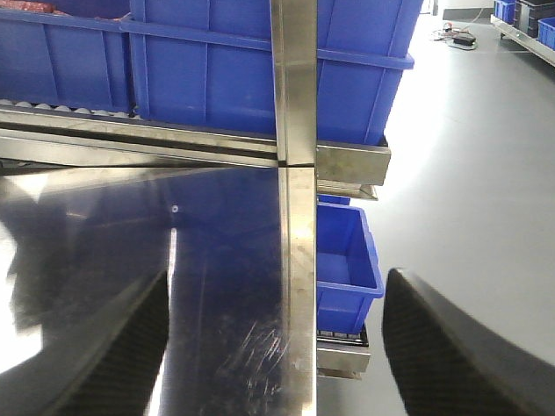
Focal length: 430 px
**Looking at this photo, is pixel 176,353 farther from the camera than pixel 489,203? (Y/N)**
N

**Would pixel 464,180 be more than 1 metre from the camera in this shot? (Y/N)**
Y

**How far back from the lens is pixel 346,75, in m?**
approximately 0.71 metres

